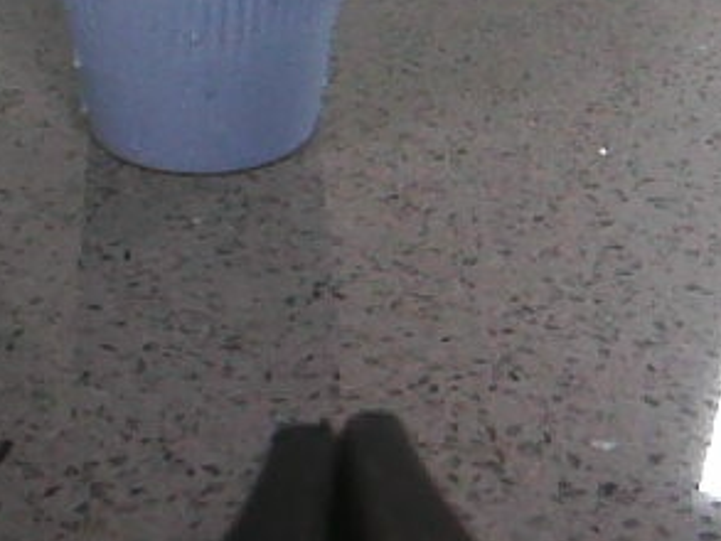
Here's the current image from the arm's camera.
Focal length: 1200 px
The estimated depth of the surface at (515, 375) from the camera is 22 cm.
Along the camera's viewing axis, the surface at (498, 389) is 22 cm out.
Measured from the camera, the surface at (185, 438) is 21 cm away.
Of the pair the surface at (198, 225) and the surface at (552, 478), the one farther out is the surface at (198, 225).
